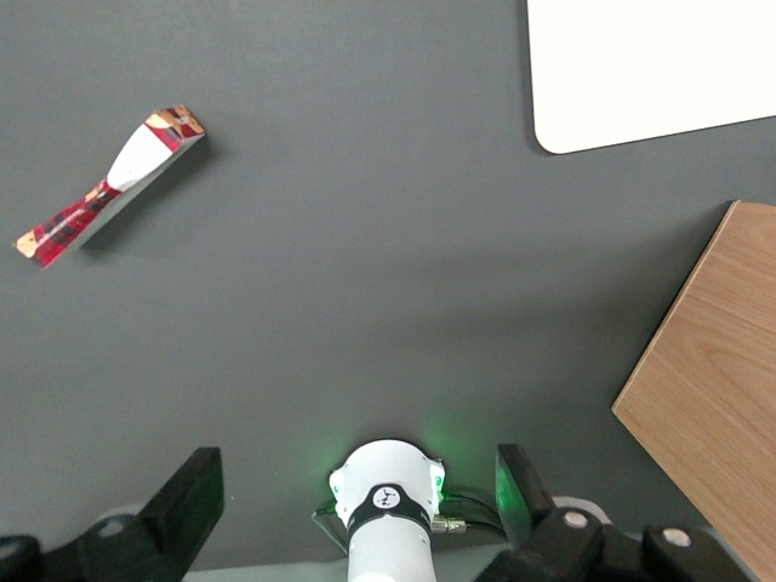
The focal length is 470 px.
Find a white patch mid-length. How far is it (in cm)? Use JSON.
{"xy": [140, 155], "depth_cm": 50.4}
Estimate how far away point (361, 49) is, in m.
0.547
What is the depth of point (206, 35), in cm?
53.5
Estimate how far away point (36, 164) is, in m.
0.579
